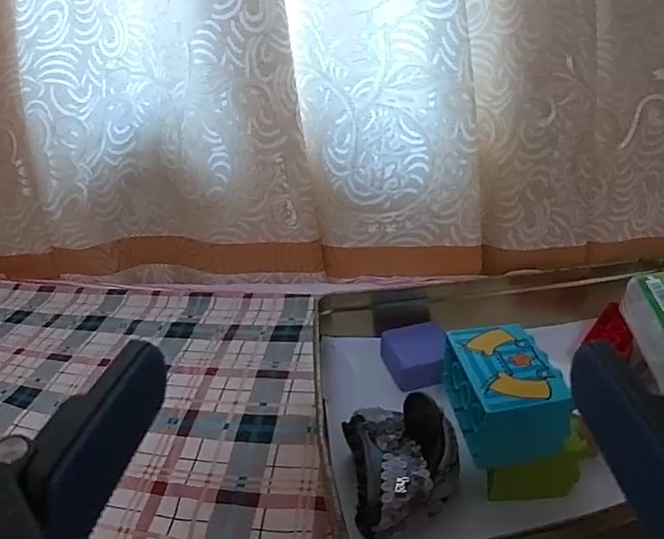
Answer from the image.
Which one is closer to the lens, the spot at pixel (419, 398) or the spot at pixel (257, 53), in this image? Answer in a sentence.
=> Looking at the spot at pixel (419, 398) and the spot at pixel (257, 53), what sits nearer the lens is the spot at pixel (419, 398).
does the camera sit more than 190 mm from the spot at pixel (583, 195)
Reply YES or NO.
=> YES
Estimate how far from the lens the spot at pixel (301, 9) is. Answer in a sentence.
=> Looking through the camera, the spot at pixel (301, 9) is about 350 mm away.
